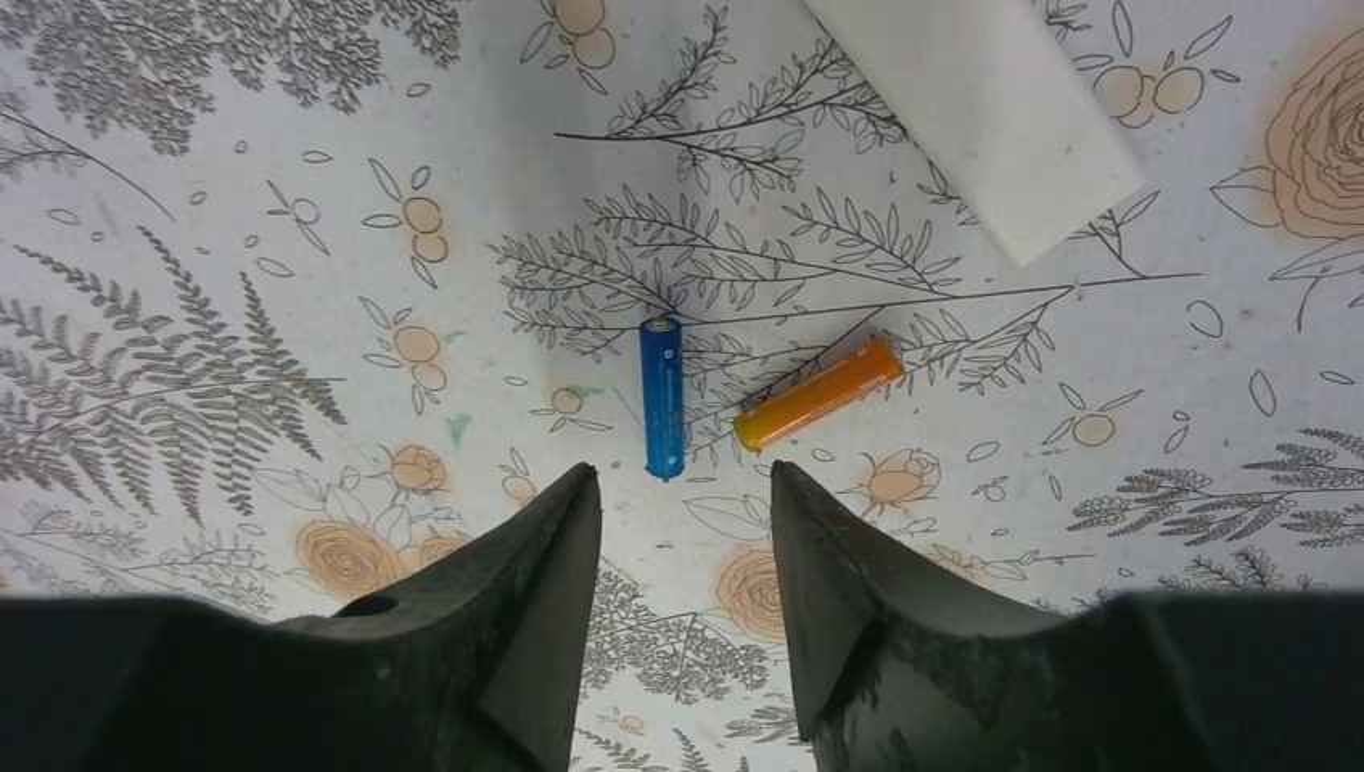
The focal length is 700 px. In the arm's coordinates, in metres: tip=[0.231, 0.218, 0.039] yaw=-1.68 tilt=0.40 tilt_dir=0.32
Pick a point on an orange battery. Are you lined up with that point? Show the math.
Orange battery: pixel (869, 369)
Where the gripper would land: (710, 397)
Gap right in the picture ~ 0.039 m
Gap up in the picture ~ 0.015 m
Picture right, in the arm's axes = (cos(yaw), sin(yaw)) = (cos(-1.68), sin(-1.68)) = (-0.109, -0.994)
Picture up, in the arm's axes = (-sin(yaw), cos(yaw)) = (0.994, -0.109)
Move = gap right * picture right + gap up * picture up = 0.039 * (-0.109, -0.994) + 0.015 * (0.994, -0.109) = (0.011, -0.040) m
Goal = tip + move = (0.231, 0.218) + (0.011, -0.040) = (0.242, 0.178) m
Length of the move = sqrt(0.011**2 + (-0.040)**2) = 0.041 m
Lined up (within 0.02 m)? 0.041 >= 0.02, so no
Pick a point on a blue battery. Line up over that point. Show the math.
Blue battery: pixel (660, 330)
Where the gripper would land: (710, 397)
Gap right in the picture ~ -0.010 m
Gap up in the picture ~ 0.022 m
Picture right, in the arm's axes = (cos(yaw), sin(yaw)) = (cos(-1.68), sin(-1.68)) = (-0.109, -0.994)
Picture up, in the arm's axes = (-sin(yaw), cos(yaw)) = (0.994, -0.109)
Move = gap right * picture right + gap up * picture up = -0.010 * (-0.109, -0.994) + 0.022 * (0.994, -0.109) = (0.023, 0.008) m
Goal = tip + move = (0.231, 0.218) + (0.023, 0.008) = (0.254, 0.226) m
Length of the move = sqrt(0.023**2 + 0.008**2) = 0.024 m
Lined up before the move (within 0.02 m)? 0.024 >= 0.02, so no
